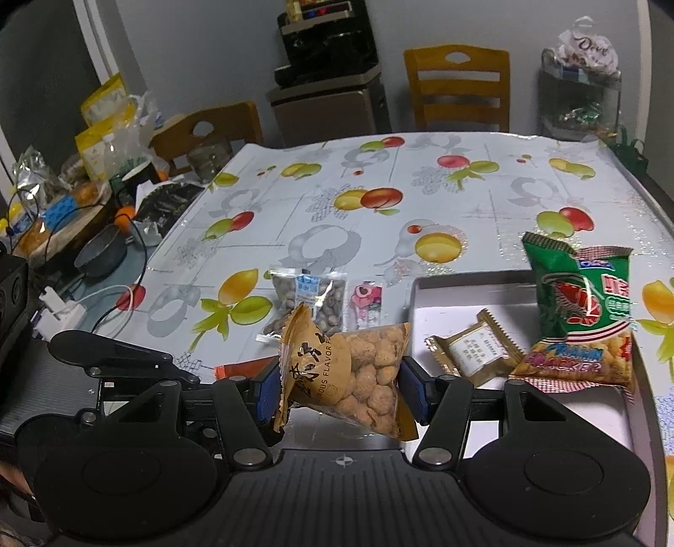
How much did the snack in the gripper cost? Can't tell from the photo.
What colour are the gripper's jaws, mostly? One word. Black
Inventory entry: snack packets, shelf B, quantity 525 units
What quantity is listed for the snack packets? The listed quantity is 525 units.
How far into the scene is the grey tray near (415, 294), counting from the camera? 279 millimeters
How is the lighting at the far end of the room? Rather dim
